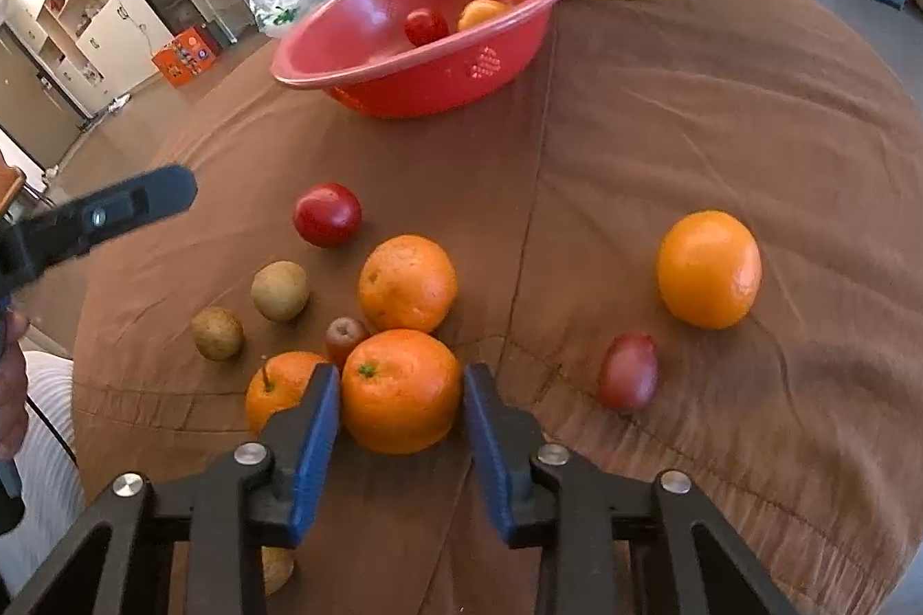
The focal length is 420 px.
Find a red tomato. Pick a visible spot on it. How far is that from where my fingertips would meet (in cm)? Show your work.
Where the fingertips would meet: at (402, 384), depth ≈ 12.9 cm
Red tomato: at (327, 215), depth ≈ 18.4 cm
Ahead = object depth − fingertip depth = 18.4 − 12.9 = 5.5 cm
Right of the fingertips ≈ -3.3 cm
Down from the fingertips ≈ -6.0 cm
Total distance = √(ahead² + right² + down²) = √(5.5² + (-3.3)² + (-6.0)²) = 8.8 cm
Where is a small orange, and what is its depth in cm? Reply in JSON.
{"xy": [708, 258], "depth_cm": 9.6}
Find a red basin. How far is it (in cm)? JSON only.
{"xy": [350, 50], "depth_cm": 27.8}
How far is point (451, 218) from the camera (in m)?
0.180
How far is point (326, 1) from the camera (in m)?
0.273
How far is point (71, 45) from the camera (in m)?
3.058
